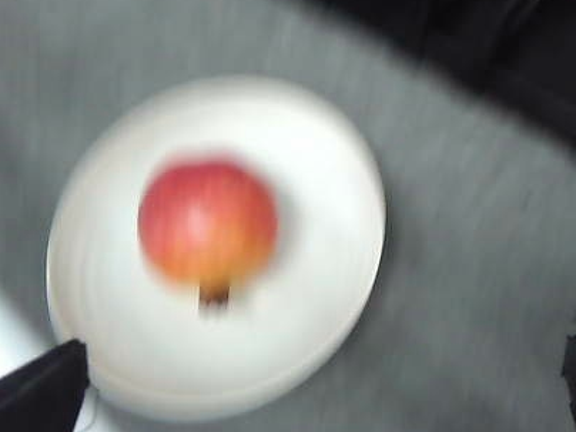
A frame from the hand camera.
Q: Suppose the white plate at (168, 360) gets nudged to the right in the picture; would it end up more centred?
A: yes
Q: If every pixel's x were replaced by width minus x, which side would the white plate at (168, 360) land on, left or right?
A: right
